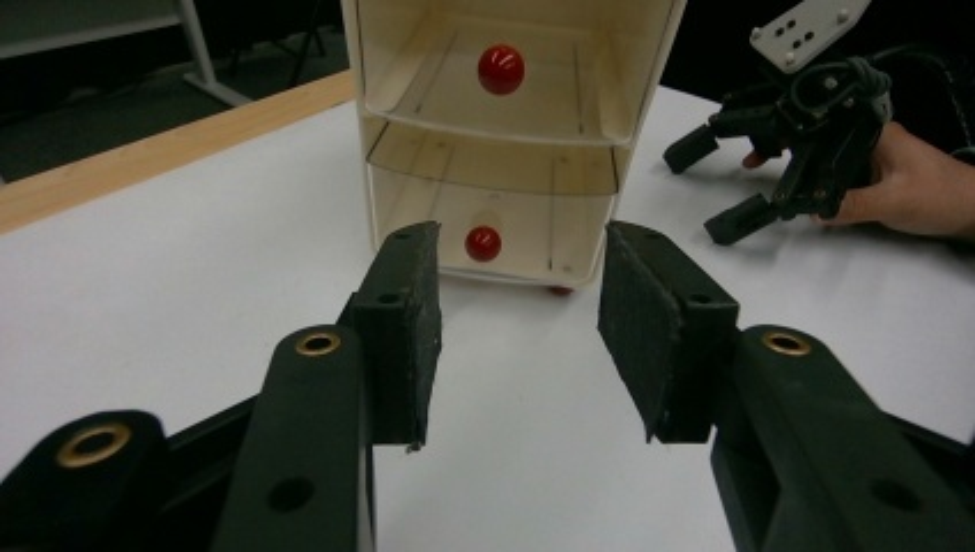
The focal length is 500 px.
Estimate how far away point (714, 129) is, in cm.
39.3
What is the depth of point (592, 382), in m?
0.250
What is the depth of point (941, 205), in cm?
32.2
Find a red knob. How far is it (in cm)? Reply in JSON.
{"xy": [500, 70], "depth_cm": 17.9}
